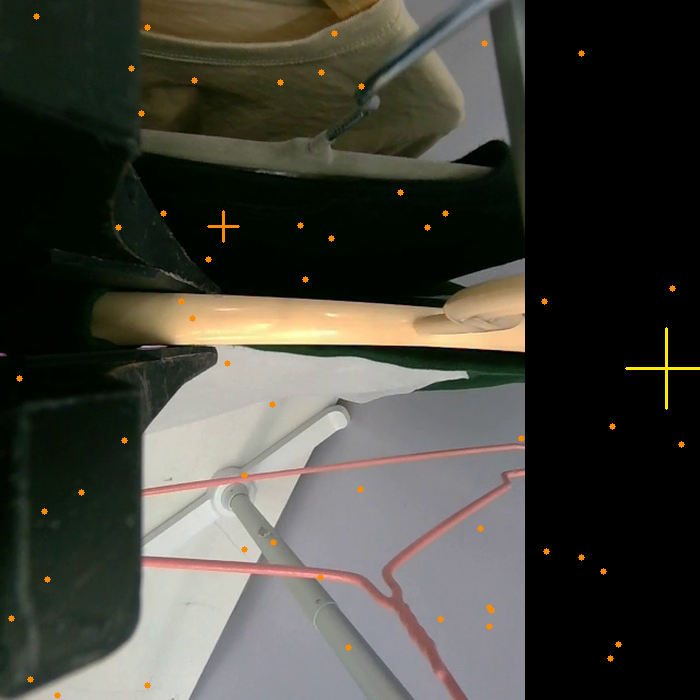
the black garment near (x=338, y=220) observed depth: 15 centimetres
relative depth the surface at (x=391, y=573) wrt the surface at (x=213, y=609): -15 centimetres
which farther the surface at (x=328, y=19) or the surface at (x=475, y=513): The surface at (x=475, y=513)
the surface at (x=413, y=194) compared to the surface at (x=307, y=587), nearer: The surface at (x=413, y=194)
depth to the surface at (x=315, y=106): 27 centimetres
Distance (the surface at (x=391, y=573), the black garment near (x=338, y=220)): 40 centimetres
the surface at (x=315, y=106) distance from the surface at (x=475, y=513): 37 centimetres
